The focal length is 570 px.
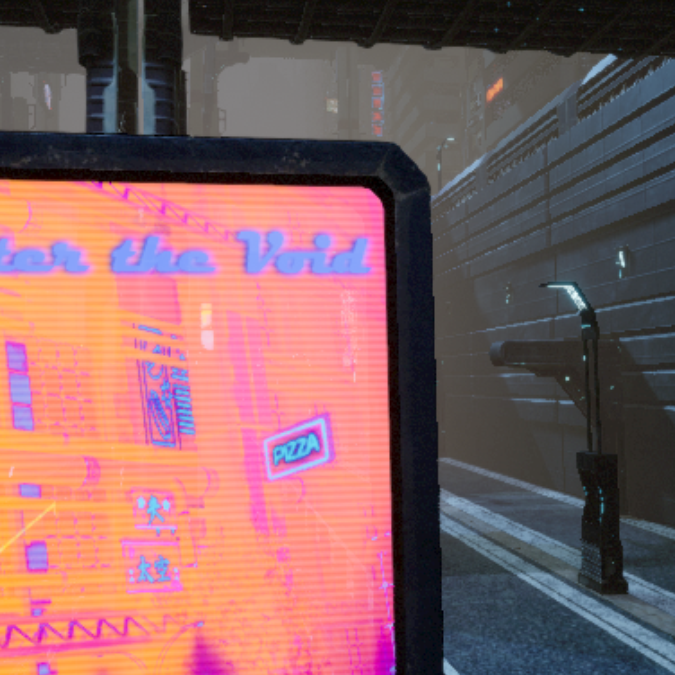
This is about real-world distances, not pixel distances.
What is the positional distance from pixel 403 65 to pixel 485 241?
53.3 meters

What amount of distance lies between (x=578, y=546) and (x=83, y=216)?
42.2 feet

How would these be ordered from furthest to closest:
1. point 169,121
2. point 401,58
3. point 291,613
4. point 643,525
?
point 401,58 → point 643,525 → point 291,613 → point 169,121

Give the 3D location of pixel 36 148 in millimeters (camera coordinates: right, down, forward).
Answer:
(-1145, -720, 2064)

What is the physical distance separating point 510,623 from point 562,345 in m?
9.50

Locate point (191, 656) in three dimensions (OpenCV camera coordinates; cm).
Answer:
(-210, 456, 790)

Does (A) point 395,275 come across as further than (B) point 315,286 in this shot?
No

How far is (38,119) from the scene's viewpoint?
54281 mm

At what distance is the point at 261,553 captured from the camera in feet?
41.1

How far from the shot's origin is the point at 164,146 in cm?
218

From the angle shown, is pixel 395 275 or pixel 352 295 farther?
pixel 352 295

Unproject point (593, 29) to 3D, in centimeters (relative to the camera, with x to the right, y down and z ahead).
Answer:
(452, -554, 1126)

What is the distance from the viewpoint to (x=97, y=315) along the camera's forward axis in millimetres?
7376

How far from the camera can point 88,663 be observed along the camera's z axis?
6966 mm

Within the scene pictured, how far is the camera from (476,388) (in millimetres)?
26026

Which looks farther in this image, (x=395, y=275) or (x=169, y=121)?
(x=169, y=121)

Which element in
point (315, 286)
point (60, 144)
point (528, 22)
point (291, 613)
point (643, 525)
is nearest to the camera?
point (60, 144)

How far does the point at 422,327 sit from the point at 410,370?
18 centimetres

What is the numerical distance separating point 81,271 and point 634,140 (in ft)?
51.7

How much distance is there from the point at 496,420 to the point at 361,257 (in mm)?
18020

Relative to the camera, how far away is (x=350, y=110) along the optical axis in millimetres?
62150

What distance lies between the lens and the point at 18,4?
351 inches

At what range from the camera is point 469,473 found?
24.5 meters
